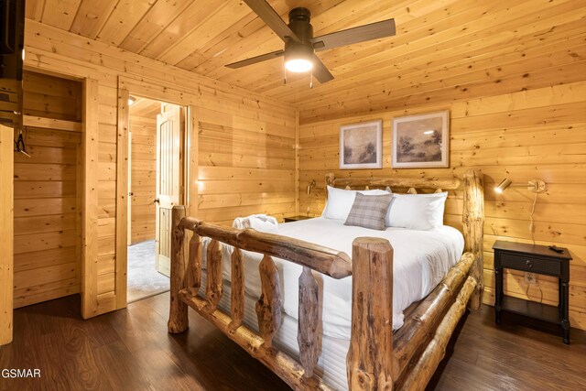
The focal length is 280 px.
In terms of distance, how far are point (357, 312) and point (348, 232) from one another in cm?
151

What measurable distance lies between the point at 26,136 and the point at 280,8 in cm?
271

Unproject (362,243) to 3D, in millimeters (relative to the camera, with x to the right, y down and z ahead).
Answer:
(252, 173, 1009)

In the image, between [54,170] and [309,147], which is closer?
[54,170]

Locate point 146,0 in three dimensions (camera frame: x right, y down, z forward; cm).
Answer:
(-102, -135, 192)

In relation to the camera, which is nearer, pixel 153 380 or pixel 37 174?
pixel 153 380

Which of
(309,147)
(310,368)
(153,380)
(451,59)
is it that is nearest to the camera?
(310,368)

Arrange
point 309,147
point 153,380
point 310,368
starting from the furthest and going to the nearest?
1. point 309,147
2. point 153,380
3. point 310,368

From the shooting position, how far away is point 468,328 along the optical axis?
2.41 meters

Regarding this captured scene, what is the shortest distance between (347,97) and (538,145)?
214cm

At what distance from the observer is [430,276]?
182cm

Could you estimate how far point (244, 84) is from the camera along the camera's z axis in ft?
11.6

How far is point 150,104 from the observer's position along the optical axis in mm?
4598

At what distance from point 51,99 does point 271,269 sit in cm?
301

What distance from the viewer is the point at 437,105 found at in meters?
3.13

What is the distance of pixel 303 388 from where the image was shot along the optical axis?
4.17ft

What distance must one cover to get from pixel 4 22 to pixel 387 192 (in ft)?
10.3

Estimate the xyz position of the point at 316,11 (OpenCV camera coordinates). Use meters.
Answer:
(0.16, -1.29, 1.94)

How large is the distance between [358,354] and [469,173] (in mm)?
2428

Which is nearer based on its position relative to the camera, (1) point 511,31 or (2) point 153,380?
(2) point 153,380

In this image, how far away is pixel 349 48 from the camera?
249 cm

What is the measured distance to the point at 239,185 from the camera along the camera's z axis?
12.3ft

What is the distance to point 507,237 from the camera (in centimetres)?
275
